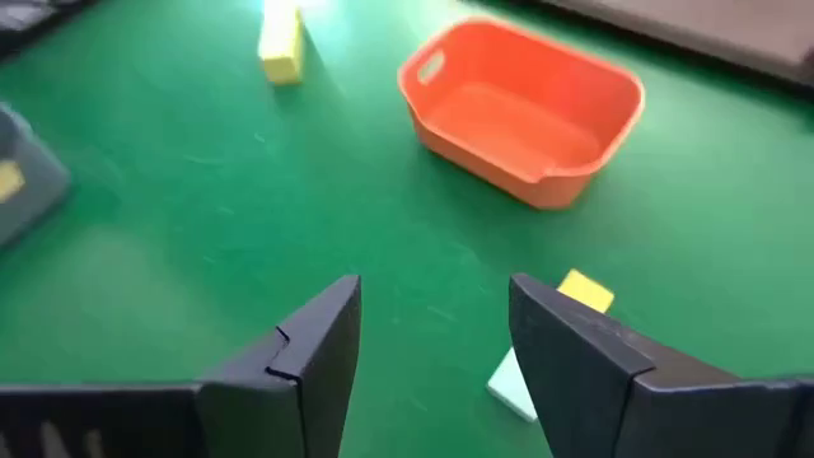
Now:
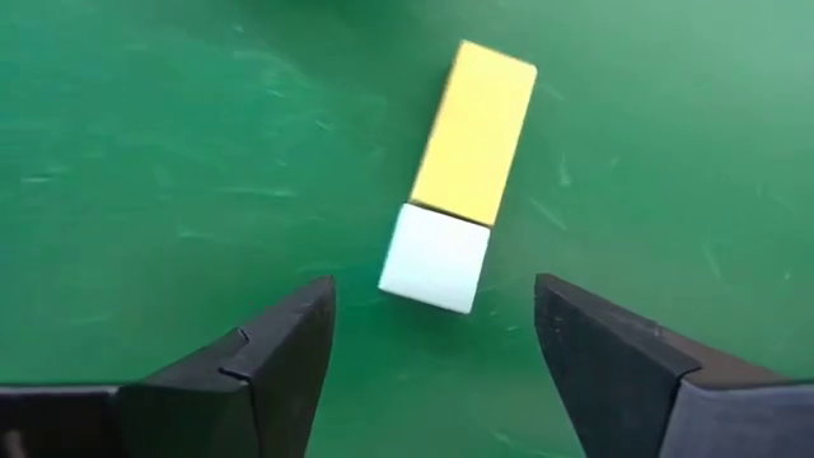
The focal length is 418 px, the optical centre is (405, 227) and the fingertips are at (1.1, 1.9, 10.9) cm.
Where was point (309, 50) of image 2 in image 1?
[488, 251]
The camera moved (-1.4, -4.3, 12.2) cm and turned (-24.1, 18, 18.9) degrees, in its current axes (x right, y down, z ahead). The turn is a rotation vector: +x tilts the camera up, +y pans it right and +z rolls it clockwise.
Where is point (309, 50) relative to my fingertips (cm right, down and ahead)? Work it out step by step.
In image 1: (488, 251)
Lens distortion: small
Without the rotation = (488, 251) rotated by (24.1, -18, -18.9) degrees = (330, 63)
Shift in x = 330 - 309 = 21 px
Pixels from centre = 330 - 405 = -75 px
Depth = (focal length × move right - pixels from centre × move ahead) / shift = (418 × (-1.4) - (-75) × 12.2) / 21 = (-585.2 - (-915)) / 21 = 329.8 / 21 = 15.7 cm
Right of the camera = (x - centre x) × depth / focal length = (309 - 405) × 15.7 / 418 = -3.6 cm
Down from the camera = (y - centre y) × depth / focal length = (50 - 227) × 15.7 / 418 = -6.6 cm
Offset = (right, down, depth) - fingertips = (-3.6, -6.6, 15.7) - (1.1, 1.9, 10.9) = (-4.7, -8.5, 4.8) cm
If I closed now, would that point be between the fingertips? no
